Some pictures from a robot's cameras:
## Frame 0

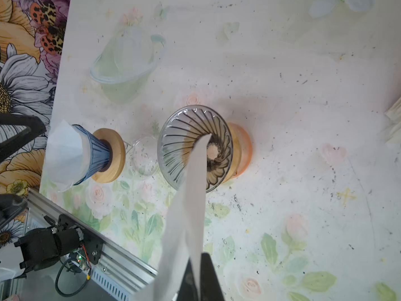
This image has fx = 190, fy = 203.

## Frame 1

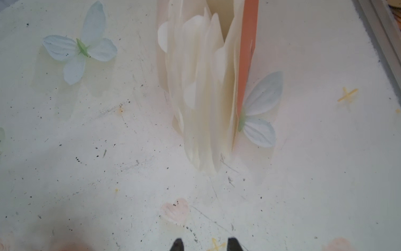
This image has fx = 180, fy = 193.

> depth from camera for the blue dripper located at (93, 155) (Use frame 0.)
Somewhere near 30.2 cm.
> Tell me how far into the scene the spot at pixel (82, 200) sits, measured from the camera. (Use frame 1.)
Its depth is about 24.6 cm.
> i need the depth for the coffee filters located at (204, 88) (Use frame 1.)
Looks like 12.2 cm.
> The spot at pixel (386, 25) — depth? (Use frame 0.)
The spot at pixel (386, 25) sits about 29.5 cm away.
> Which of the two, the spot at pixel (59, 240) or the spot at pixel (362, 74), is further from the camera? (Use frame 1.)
The spot at pixel (59, 240) is further away.
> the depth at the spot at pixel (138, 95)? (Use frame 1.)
About 25.0 cm from the camera.
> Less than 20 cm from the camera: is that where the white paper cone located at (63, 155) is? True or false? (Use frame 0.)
False
